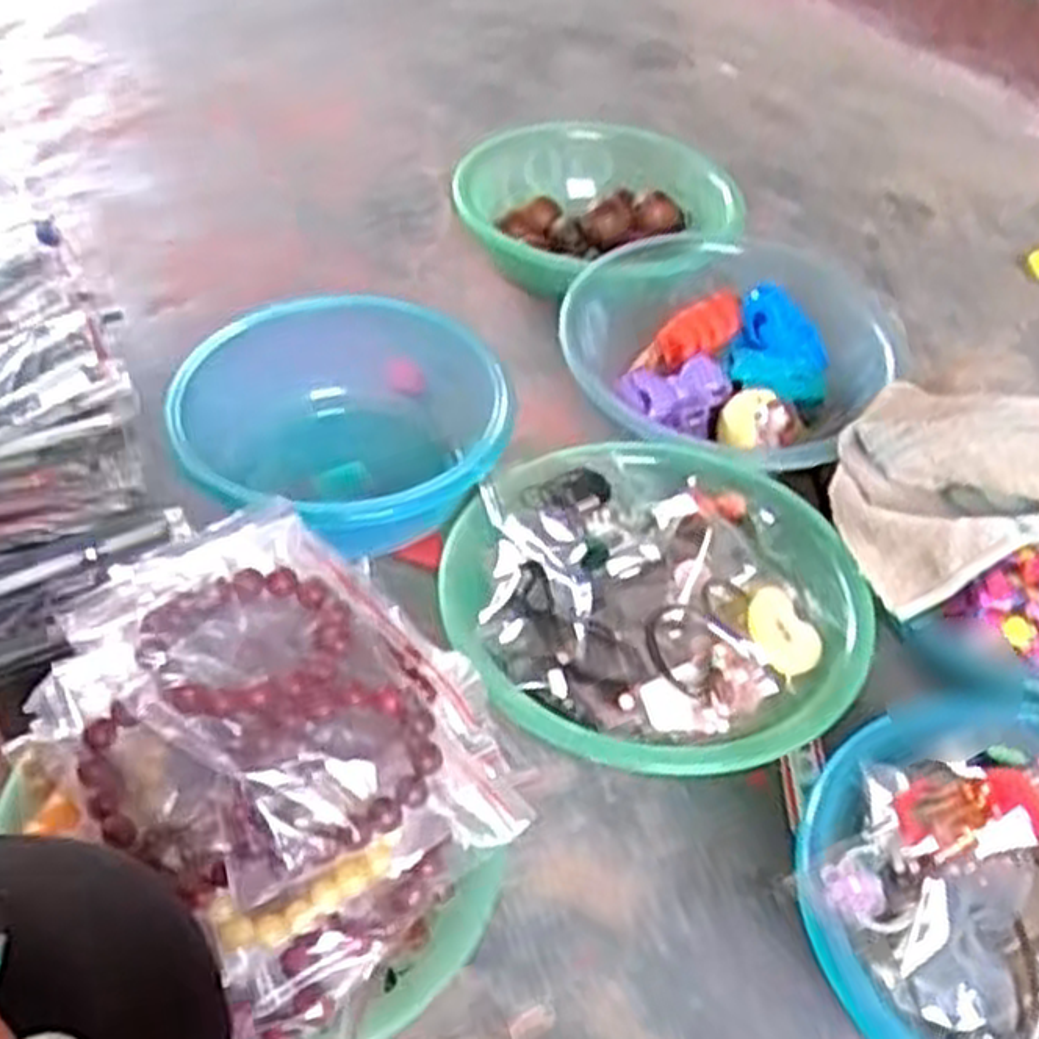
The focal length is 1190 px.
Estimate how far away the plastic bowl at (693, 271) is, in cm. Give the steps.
Endpoints: (565, 293), (897, 378)
Actual size ≈ 24.4 cm
Size in the image = √((897 − 565)² + (378 − 293)²) = 343 px
Distance from the camera = focal length × actual size / size in the image = 1190 × 24.4 / 343 = 84.7 cm
